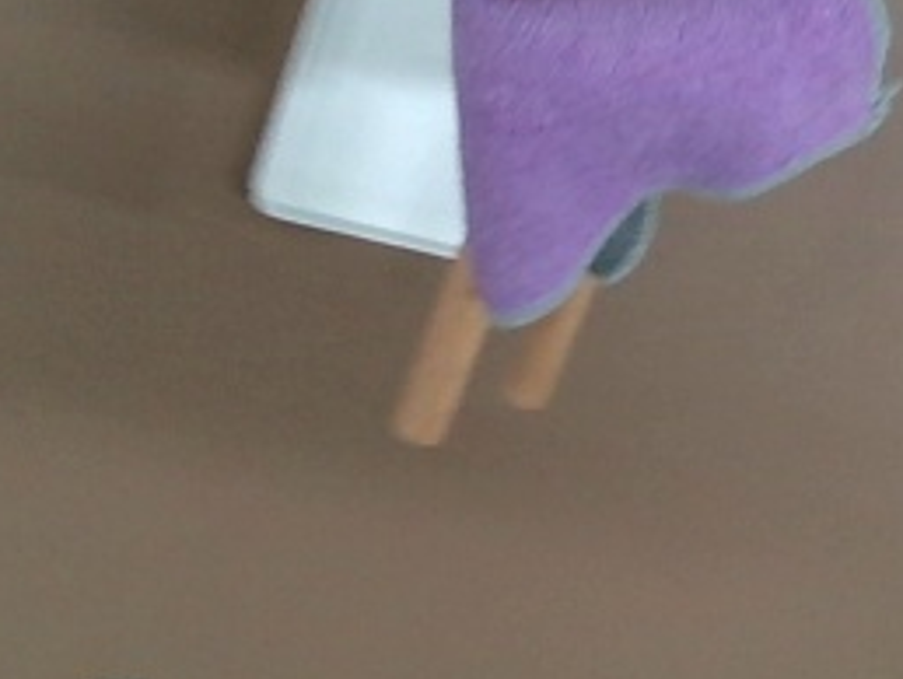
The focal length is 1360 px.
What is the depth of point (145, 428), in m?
0.50
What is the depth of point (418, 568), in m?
0.57
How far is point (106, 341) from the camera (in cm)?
47.6
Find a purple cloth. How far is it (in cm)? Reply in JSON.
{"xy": [677, 33], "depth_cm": 28.7}
